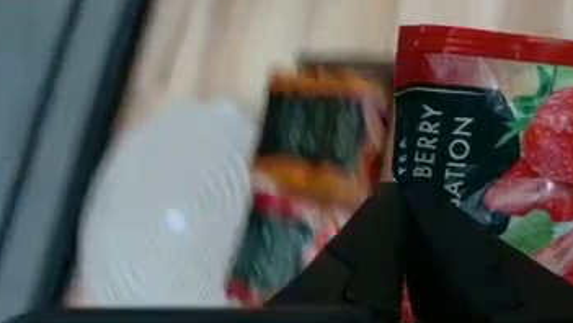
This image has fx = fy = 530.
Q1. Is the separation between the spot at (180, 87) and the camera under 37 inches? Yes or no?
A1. yes

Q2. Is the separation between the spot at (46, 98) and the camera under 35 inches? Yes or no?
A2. no

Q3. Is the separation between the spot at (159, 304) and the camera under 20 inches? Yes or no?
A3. yes

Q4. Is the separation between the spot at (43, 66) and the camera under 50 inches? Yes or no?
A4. no

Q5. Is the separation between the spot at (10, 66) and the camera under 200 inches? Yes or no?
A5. yes

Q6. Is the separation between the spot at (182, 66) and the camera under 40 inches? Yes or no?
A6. yes

